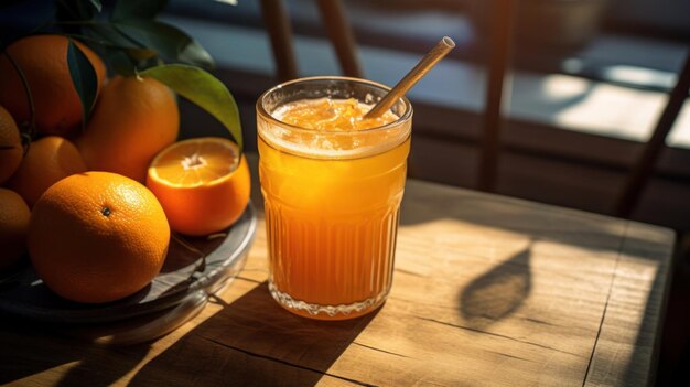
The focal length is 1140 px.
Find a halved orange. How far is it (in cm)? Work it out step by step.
Pixel: (201, 184)
Endpoints: (151, 162), (246, 205)
Size in pixels = √((246 − 151)² + (205 − 162)²) = 104 px
Physical size ≈ 6.1 cm
Distance from the camera = focal length × physical size / size in pixels = 1140 × 6.1 / 104 = 66.9 cm
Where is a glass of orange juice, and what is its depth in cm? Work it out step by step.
Pixel: (332, 193)
Endpoints: (330, 78), (332, 319)
Size in pixels = √((332 − 330)² + (319 − 78)²) = 241 px
Physical size ≈ 13.2 cm
Distance from the camera = focal length × physical size / size in pixels = 1140 × 13.2 / 241 = 62.4 cm
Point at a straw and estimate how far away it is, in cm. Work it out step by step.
Pixel: (412, 77)
Endpoints: (365, 118), (452, 40)
Size in pixels = √((452 − 365)² + (118 − 40)²) = 117 px
Physical size ≈ 6.2 cm
Distance from the camera = focal length × physical size / size in pixels = 1140 × 6.2 / 117 = 60.4 cm
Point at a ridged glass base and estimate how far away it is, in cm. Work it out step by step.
Pixel: (326, 309)
Endpoints: (271, 296), (379, 305)
Size in pixels = √((379 − 271)² + (305 − 296)²) = 108 px
Physical size ≈ 6.1 cm
Distance from the camera = focal length × physical size / size in pixels = 1140 × 6.1 / 108 = 64.4 cm
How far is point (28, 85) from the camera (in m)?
0.657
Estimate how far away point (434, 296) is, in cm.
65.4
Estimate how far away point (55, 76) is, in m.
0.664
